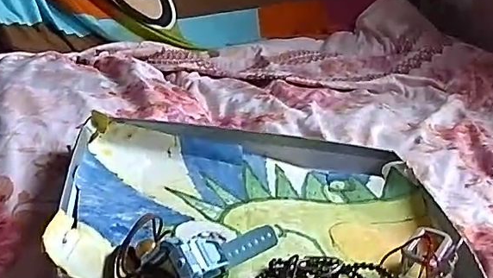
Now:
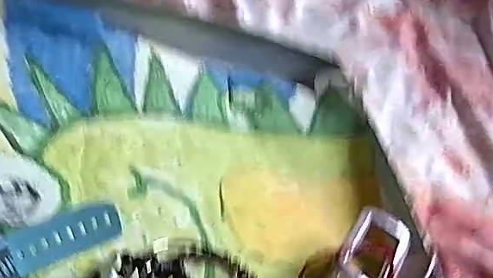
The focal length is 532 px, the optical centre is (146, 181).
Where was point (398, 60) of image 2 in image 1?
[453, 155]
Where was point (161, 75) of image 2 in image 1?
[283, 177]
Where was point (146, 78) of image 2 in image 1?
[274, 180]
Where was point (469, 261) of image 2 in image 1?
out of view
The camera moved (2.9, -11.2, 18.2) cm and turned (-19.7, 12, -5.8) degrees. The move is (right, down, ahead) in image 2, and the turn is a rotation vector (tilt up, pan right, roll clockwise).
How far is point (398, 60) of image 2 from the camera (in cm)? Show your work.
Same point in image 1: (453, 155)
Lens distortion: too large to triangulate
Depth: about 57.5 cm
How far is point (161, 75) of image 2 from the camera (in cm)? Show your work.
Same point in image 1: (283, 177)
Lens distortion: small
Without the rotation = (283, 177) rotated by (19.7, -12, 5.8) degrees = (182, -2)
Shift in y = -2 - 75 = -77 px
Pixels from centre = -2 - 181 = -183 px
Depth = (focal length * move down - pixels from centre * move ahead) / shift = (532 * (-11.2) - (-183) * 18.2) / (-77) = (-5958.4 - (-3330.6)) / (-77) = -2627.8 / (-77) = 34.1 cm
